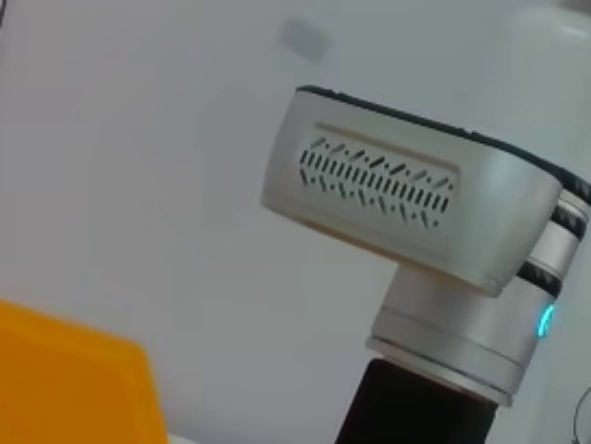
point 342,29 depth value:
82.5 cm
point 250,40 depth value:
83.9 cm
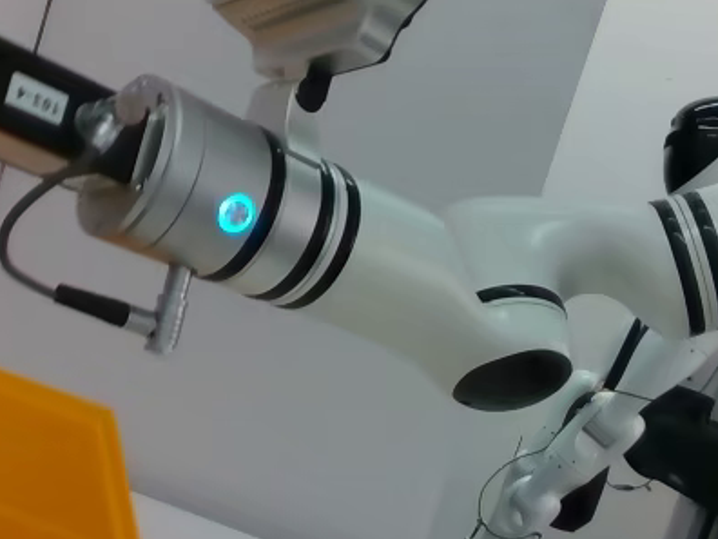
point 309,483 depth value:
82.9 cm
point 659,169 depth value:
246.8 cm
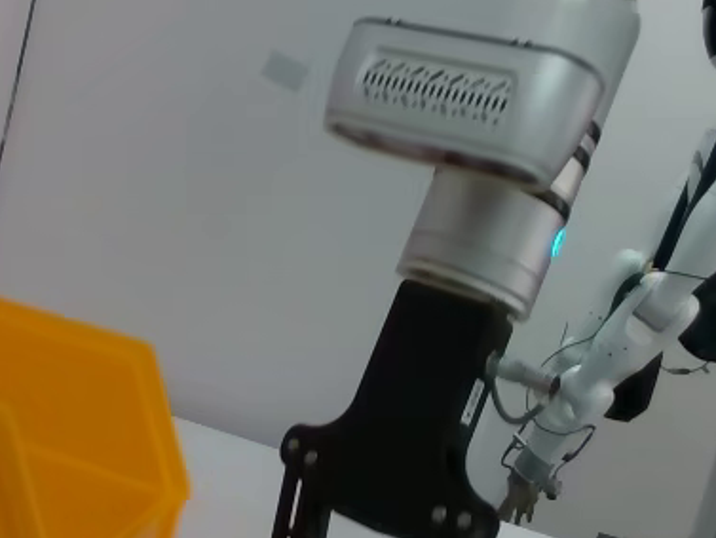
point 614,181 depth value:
247.9 cm
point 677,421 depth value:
254.1 cm
